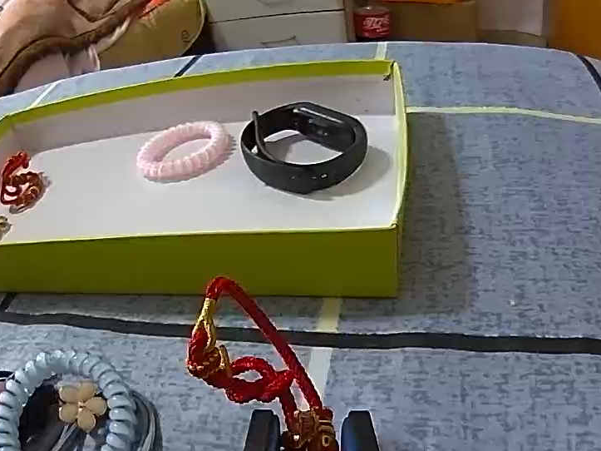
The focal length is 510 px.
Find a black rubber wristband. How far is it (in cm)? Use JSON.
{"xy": [320, 125], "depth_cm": 25.0}
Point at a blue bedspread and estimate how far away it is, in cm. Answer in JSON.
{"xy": [583, 380], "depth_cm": 14.7}
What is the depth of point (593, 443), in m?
0.13
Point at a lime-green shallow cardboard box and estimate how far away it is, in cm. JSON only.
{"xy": [237, 234], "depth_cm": 17.0}
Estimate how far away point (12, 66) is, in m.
0.68
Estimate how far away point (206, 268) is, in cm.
18.5
